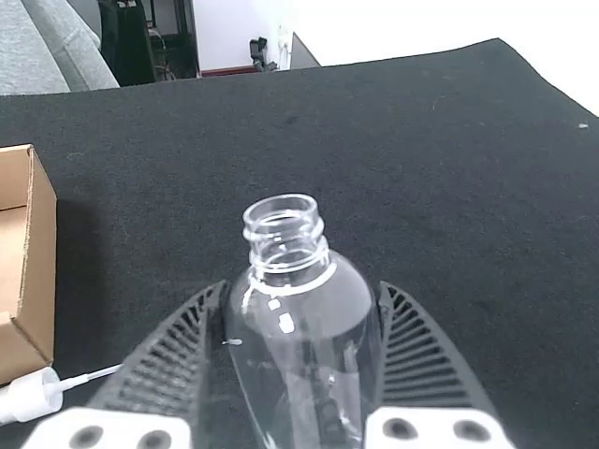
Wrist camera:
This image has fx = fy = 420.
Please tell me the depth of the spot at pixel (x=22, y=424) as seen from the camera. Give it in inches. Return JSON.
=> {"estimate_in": 8.6}
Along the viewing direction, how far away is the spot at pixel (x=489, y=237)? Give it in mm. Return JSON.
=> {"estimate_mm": 306}
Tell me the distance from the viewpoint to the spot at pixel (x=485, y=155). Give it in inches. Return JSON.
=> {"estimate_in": 14.4}
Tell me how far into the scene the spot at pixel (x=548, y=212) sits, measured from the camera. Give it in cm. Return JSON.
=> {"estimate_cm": 32.4}
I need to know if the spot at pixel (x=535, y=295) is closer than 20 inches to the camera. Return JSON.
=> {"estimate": true}
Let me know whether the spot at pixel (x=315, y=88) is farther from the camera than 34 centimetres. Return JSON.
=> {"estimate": true}
